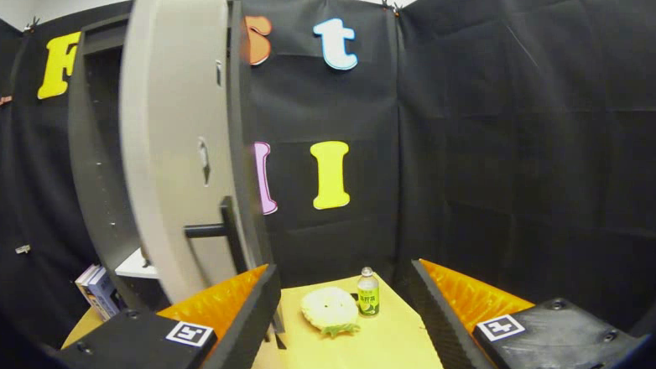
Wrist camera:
(1) Looking at this photo, what's the depth of the surface at [383, 168]?
A) 35.7 in B) 100.4 in C) 50.4 in D) 71.1 in
Solution: C
(2) Can you measure the surface at [400, 20] to the small green bottle at [368, 292]?
A) 27.0 in B) 56.6 in
Solution: B
(3) Roughly how far is the surface at [524, 154] from the surface at [278, 97] in the actual scene?
A) 36.9 in B) 56.1 in
Solution: A
(4) What's the distance from my viewpoint to the small green bottle at [368, 292]?
A) 14.9 in B) 7.5 in C) 3.8 in D) 29.6 in
Solution: D
(5) In this picture, how far from the camera is the surface at [400, 20]?
A) 31.9 in B) 46.0 in C) 95.9 in D) 66.4 in
Solution: B
(6) what depth is the surface at [387, 205] at
A) 88.1 in B) 30.5 in C) 51.8 in D) 17.9 in
Solution: C
(7) Please report the distance between the lens and the surface at [524, 154].
A) 26.1 in B) 13.9 in C) 91.0 in D) 48.7 in
Solution: A
